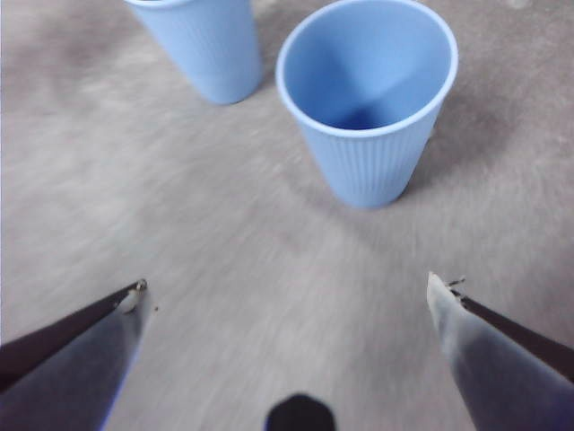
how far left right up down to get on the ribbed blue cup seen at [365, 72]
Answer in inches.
1.7 right and 2.5 up
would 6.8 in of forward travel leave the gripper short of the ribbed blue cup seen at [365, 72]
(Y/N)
N
